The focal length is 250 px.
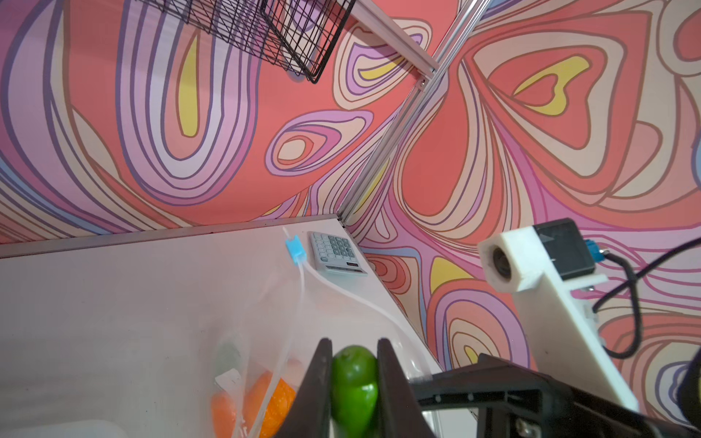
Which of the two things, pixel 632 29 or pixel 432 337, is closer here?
pixel 632 29

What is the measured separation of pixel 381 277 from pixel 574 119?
551mm

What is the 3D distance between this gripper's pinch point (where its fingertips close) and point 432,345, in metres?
0.647

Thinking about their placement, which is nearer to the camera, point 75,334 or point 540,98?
point 75,334

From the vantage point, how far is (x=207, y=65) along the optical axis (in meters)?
0.349

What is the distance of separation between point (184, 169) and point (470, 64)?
2.015 feet

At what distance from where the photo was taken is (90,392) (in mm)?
277

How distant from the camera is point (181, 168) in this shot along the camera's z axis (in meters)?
0.420

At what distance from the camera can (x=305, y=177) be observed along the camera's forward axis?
61.3 cm

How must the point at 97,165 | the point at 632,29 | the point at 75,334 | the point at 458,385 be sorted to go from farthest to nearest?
the point at 632,29 → the point at 97,165 → the point at 75,334 → the point at 458,385

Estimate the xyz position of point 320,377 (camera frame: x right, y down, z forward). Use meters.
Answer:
(-0.010, 0.046, 0.074)

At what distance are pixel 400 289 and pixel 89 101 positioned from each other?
694 mm

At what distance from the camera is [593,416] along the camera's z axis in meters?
0.106

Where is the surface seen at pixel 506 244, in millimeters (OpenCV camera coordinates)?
(87, 15, 137)

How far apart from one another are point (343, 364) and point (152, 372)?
14.76 inches

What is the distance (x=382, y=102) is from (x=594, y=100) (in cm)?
39.0

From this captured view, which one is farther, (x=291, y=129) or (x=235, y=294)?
(x=291, y=129)

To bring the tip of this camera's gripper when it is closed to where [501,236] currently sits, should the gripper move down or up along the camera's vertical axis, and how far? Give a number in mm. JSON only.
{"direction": "up", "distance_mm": 39}

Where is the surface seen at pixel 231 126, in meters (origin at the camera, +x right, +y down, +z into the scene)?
(-0.212, -0.144, 0.426)

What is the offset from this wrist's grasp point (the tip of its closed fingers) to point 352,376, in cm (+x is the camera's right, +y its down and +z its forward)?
(0.1, -0.5, -1.9)

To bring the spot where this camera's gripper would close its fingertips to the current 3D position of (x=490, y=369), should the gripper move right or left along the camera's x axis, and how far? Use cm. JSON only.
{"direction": "right", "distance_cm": 7.7}

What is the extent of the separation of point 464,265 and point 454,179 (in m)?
0.190

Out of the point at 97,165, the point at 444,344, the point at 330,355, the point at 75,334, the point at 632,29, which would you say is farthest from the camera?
the point at 444,344

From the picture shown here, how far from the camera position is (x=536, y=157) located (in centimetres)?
46.9

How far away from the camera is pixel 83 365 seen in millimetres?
289

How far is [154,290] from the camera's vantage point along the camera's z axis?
380 mm

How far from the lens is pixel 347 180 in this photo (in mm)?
724
